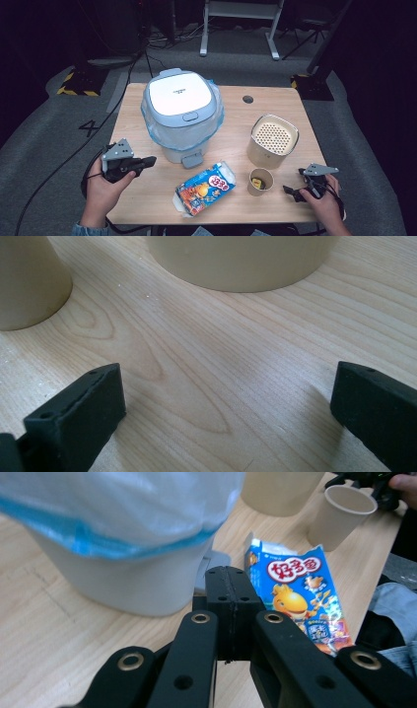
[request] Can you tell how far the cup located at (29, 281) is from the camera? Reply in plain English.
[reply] Judging by eye, the cup located at (29, 281) is 102 millimeters from the camera.
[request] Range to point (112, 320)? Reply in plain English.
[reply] Point (112, 320) has a depth from the camera of 117 millimeters.
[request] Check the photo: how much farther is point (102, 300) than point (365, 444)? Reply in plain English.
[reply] The difference in camera distance, point (102, 300) minus point (365, 444), is 54 millimeters.
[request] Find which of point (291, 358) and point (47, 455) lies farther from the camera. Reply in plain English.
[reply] Of point (291, 358) and point (47, 455), the one farther from the camera is point (291, 358).
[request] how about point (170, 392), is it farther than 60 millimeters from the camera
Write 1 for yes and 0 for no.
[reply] 1
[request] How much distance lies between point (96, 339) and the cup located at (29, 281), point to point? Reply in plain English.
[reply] The direct distance between point (96, 339) and the cup located at (29, 281) works out to 40 millimeters.
